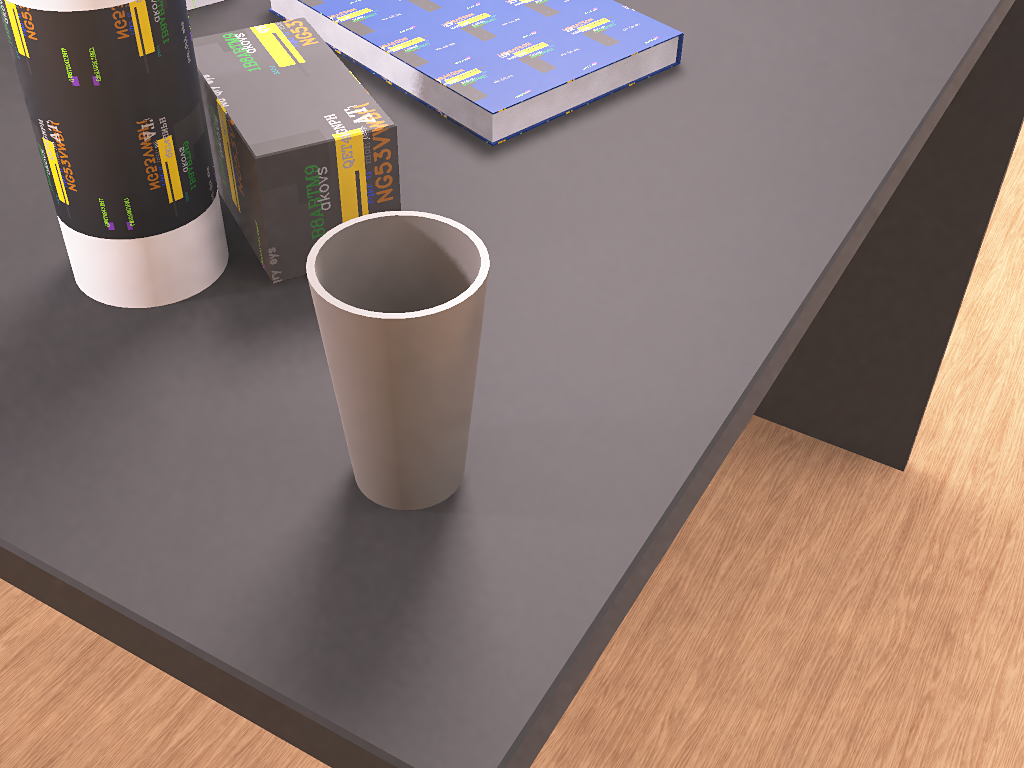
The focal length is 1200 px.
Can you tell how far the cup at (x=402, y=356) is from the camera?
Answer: The camera is 0.417 metres from the cup at (x=402, y=356).
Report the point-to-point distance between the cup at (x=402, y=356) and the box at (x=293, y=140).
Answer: Approximately 0.184 metres.
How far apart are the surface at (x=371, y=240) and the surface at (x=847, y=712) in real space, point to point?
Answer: It's about 1.114 metres.
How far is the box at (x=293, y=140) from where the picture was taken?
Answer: Approximately 0.556 metres.
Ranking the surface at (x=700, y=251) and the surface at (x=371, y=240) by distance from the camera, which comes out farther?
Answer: The surface at (x=700, y=251).
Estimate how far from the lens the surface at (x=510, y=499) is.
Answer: The camera is 0.488 metres from the surface at (x=510, y=499).
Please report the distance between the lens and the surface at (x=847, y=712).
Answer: Somewhere near 1.380 metres.
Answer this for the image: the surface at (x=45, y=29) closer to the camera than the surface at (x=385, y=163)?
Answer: yes
